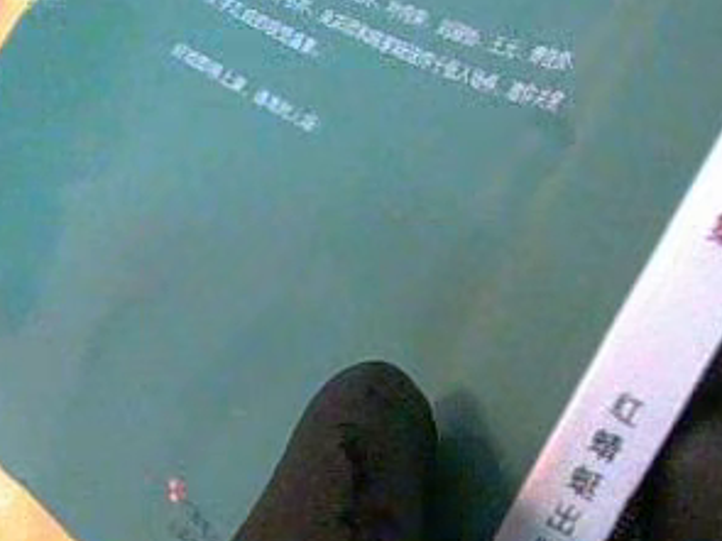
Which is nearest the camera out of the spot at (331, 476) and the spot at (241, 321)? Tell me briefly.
The spot at (331, 476), it seems.

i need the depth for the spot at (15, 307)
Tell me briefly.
Estimated at 0.162m.

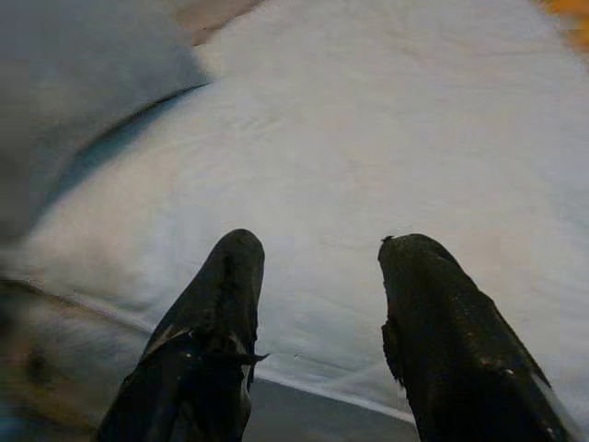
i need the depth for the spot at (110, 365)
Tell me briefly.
Estimated at 0.468m.

